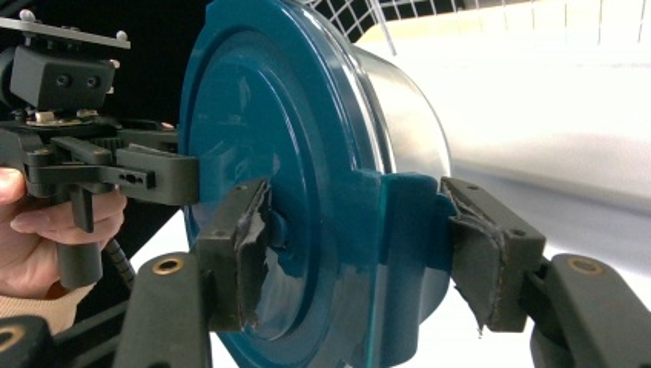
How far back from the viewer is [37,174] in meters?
0.144

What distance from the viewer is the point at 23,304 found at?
0.235 meters

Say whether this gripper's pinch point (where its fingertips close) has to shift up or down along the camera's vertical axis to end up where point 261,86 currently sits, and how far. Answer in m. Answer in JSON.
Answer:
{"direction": "up", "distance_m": 0.036}

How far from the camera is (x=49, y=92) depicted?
18.8cm

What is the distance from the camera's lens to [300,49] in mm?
85

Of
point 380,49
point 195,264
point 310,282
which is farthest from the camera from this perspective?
point 380,49

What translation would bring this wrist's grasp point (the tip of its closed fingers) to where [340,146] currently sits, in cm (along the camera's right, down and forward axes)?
(-0.5, -1.5, -3.5)

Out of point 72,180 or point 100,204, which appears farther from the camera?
point 100,204

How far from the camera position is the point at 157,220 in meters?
0.534

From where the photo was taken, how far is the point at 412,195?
0.227 ft

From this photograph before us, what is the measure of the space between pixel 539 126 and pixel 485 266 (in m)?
0.265

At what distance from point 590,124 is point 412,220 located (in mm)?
272

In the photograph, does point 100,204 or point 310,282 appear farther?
point 100,204

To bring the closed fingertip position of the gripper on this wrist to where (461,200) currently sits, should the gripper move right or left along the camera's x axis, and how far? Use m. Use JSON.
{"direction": "right", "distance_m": 0.026}

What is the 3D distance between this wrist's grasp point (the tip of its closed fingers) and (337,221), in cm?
3.4

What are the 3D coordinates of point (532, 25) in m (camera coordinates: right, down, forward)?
(0.235, -0.180, 0.375)

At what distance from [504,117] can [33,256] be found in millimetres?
388

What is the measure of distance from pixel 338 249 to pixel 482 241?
0.032 metres

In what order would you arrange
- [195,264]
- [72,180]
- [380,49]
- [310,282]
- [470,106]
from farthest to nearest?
[380,49] > [470,106] > [72,180] > [310,282] > [195,264]

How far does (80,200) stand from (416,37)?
0.457 m

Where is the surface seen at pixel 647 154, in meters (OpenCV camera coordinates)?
(0.219, -0.020, 0.225)

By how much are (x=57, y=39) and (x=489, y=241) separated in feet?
0.804

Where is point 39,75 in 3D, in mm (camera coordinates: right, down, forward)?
(-157, -59, 182)

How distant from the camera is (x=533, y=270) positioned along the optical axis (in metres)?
0.067

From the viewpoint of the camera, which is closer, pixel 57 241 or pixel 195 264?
pixel 195 264

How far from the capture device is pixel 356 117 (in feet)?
0.251

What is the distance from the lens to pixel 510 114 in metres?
0.304
